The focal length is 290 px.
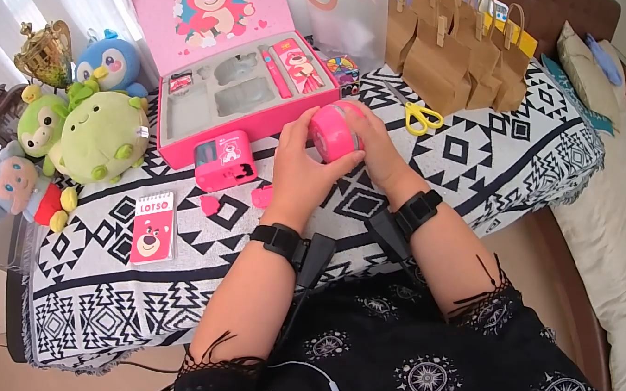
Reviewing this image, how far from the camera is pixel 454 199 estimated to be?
0.409m

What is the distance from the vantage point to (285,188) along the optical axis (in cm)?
35.7

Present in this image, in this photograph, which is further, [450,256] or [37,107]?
[37,107]

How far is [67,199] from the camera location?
0.437 meters

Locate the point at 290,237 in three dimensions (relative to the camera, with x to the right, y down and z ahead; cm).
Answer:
(-2.7, 5.1, 34.0)

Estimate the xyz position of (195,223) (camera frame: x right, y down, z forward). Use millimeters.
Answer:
(-184, 43, 420)

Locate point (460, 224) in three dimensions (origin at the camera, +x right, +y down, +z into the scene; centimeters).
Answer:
(19.3, 3.5, 33.3)

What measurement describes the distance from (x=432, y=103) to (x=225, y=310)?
0.495 m

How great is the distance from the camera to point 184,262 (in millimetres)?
390

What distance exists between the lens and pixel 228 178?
0.431 metres

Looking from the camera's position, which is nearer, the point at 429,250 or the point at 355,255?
the point at 429,250

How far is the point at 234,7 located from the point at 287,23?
0.402 feet

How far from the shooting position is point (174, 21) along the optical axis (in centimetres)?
47.6

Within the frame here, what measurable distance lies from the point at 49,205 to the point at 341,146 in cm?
59.7

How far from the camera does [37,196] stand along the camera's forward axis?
388 mm

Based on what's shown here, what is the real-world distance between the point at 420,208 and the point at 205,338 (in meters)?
0.299

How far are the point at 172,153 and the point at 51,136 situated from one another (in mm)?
301

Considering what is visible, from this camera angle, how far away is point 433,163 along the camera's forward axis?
44.4 cm

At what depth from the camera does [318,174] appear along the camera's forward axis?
354 millimetres

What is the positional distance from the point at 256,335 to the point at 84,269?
1.205 ft

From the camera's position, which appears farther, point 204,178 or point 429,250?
point 204,178
